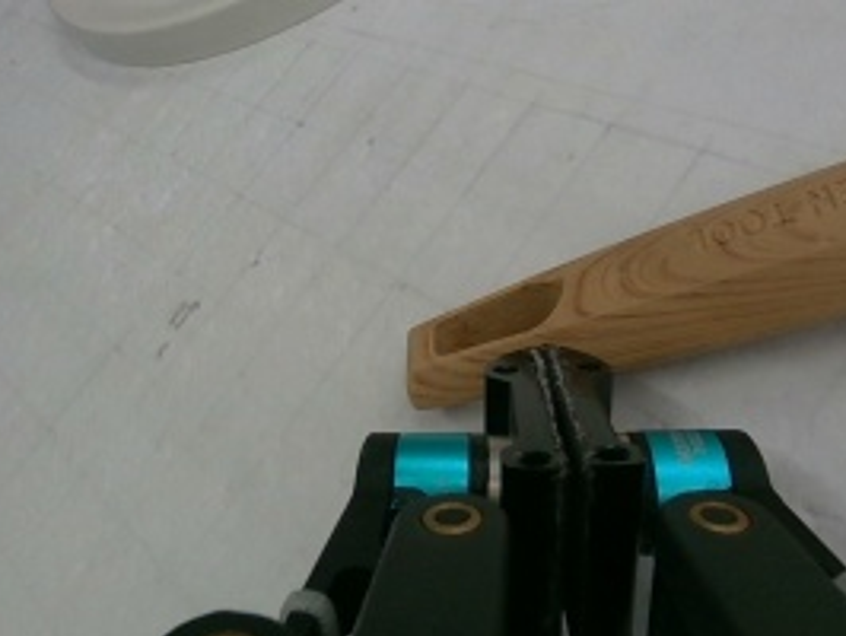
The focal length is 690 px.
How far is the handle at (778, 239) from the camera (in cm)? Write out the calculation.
Physical size ≈ 2.0 cm
Opposite edges: (763, 193), (807, 325)
Size in the image = √((807 − 763)² + (325 − 193)²) = 139 px
Distance from the camera = focal length × physical size ÷ size in the image = 690 × 2.0 ÷ 139 = 9.9 cm
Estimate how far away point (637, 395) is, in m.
0.107
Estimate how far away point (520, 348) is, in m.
0.098
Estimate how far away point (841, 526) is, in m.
0.091
